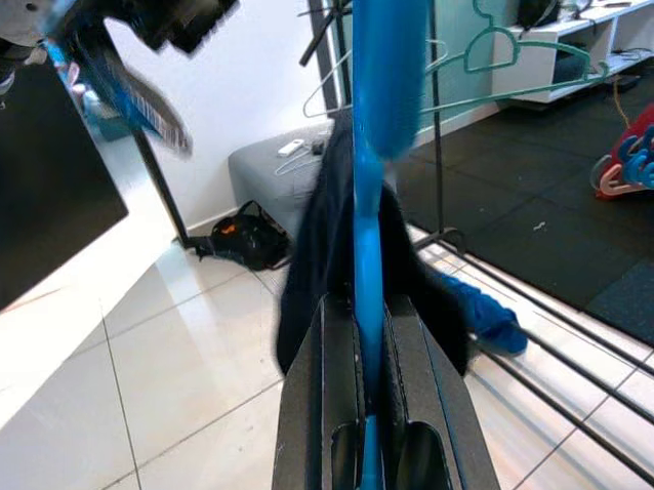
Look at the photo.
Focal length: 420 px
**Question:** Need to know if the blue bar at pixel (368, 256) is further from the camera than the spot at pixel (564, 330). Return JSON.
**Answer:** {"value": false}

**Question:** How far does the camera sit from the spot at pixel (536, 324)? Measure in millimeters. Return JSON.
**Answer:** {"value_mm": 1072}

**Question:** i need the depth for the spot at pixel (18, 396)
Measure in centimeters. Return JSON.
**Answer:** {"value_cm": 110.3}

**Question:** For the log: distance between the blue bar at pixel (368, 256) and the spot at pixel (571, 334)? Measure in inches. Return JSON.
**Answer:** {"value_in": 44.4}

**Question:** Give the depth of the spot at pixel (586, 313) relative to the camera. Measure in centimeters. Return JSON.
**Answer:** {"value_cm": 107.5}

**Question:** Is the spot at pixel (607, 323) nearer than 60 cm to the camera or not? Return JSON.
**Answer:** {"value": false}

